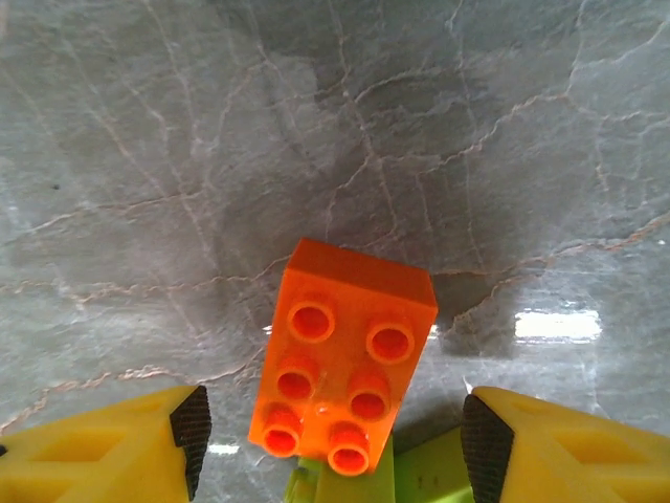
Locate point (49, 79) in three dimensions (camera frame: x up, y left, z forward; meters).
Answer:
(0.039, 0.063, 0.092)

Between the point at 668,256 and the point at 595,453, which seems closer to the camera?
the point at 595,453

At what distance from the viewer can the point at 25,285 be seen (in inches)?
4.45

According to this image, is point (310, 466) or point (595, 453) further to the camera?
point (310, 466)

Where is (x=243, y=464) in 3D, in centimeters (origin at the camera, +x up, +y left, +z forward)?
(-6.7, 2.7, 12.9)

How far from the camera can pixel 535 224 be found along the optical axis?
0.092 metres

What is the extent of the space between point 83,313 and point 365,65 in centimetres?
9.9

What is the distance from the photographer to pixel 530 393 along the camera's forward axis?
10.8 cm

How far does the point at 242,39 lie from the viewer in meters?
0.085

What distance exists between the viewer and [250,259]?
0.337 feet

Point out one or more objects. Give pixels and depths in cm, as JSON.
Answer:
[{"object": "lime green lego", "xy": [419, 478], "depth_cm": 10.8}, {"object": "orange lego", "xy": [345, 355], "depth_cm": 8.6}]

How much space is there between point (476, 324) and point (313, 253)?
45 millimetres

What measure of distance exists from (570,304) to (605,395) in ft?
0.096

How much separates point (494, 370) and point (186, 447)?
76 mm

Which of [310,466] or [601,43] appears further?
[310,466]

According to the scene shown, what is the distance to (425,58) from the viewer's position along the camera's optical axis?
8.2 centimetres

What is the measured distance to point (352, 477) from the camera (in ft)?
0.322

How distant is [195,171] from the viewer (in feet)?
0.315
